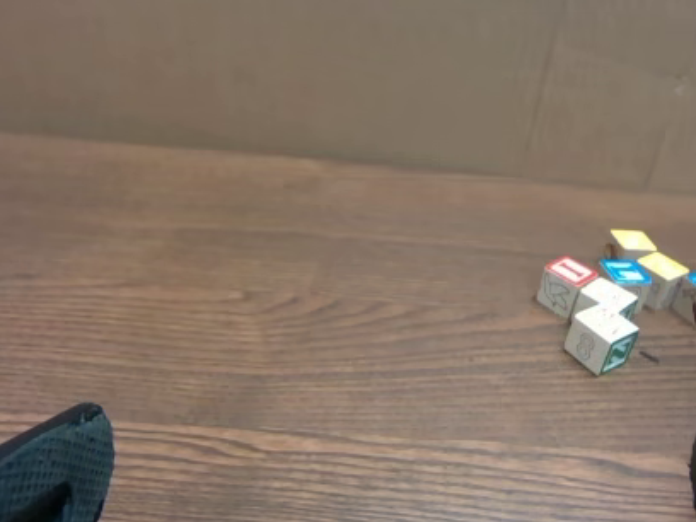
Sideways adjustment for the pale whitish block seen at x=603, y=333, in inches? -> right: 5.2
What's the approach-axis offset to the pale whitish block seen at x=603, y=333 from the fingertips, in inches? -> 8.5
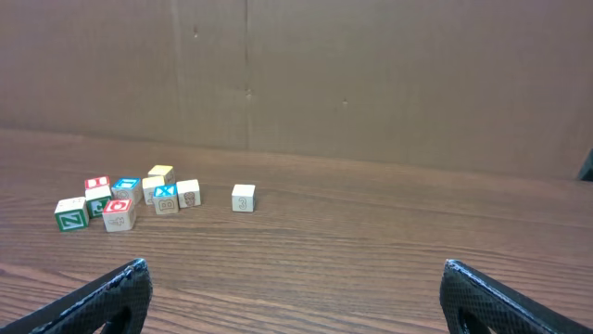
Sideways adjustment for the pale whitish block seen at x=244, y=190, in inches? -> left: 2.9
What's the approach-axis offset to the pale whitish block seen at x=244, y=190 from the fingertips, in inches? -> 12.2
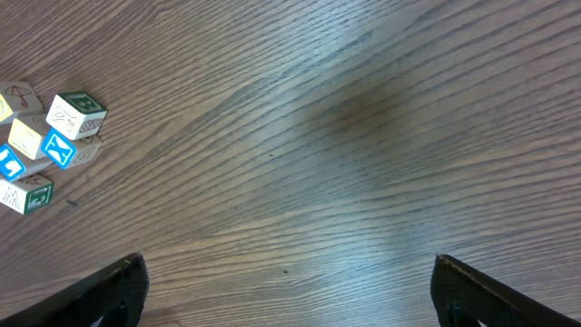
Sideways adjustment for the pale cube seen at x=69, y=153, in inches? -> left: 7.9
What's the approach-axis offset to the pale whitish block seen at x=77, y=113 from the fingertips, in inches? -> 6.8
